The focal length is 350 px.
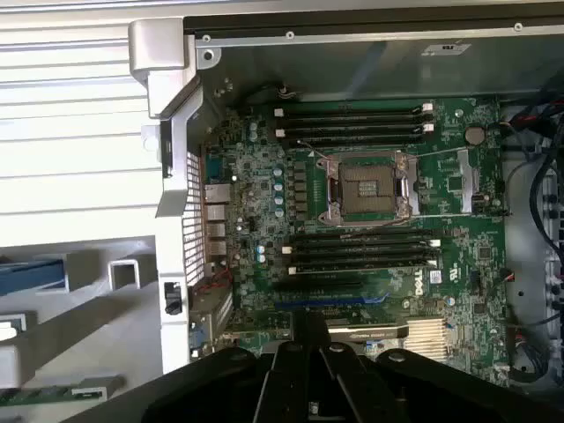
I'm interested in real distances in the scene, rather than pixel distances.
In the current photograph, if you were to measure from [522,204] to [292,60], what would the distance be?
294 mm

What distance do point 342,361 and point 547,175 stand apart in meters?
0.367

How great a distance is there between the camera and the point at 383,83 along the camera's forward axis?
0.311 m

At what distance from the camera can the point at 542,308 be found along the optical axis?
1.197ft

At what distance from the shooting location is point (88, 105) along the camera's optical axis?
1.224 ft

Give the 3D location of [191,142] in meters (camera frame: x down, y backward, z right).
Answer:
(-0.050, -0.239, -0.062)

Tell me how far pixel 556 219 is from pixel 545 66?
162 mm

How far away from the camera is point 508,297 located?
36.7 centimetres

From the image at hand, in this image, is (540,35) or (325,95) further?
(325,95)

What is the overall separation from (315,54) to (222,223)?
0.594ft

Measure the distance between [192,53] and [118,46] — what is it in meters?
0.224

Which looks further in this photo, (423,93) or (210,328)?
(423,93)

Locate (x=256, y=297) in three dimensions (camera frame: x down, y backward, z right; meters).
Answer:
(0.085, -0.360, -0.026)

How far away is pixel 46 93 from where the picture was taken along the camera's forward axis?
374mm

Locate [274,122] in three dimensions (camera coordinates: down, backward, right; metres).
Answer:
(-0.096, -0.355, -0.007)

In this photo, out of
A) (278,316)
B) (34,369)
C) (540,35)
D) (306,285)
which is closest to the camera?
(540,35)

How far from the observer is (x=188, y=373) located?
9.2 centimetres

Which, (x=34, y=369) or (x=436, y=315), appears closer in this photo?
(x=34, y=369)

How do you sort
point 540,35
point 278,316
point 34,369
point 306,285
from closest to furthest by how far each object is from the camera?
point 540,35 < point 34,369 < point 278,316 < point 306,285

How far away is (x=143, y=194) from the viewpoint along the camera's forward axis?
0.374m

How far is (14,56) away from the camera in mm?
374

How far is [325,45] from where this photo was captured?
0.212 meters

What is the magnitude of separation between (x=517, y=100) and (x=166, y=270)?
382 mm
